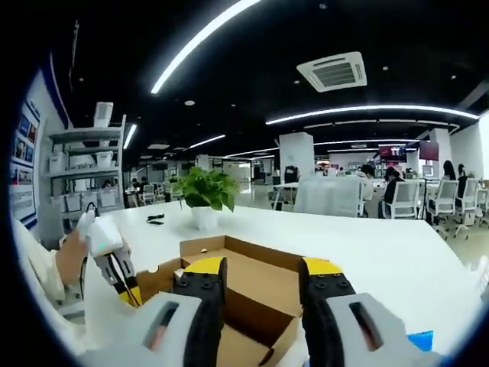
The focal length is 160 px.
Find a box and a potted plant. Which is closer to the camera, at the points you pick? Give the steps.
Box: pixel (262, 309), depth ≈ 18.9 cm
Potted plant: pixel (208, 191), depth ≈ 75.3 cm
Comparison: 18.9 < 75.3
Closer: box
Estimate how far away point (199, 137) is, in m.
4.826
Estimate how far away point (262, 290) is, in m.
0.230
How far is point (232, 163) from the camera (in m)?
5.082
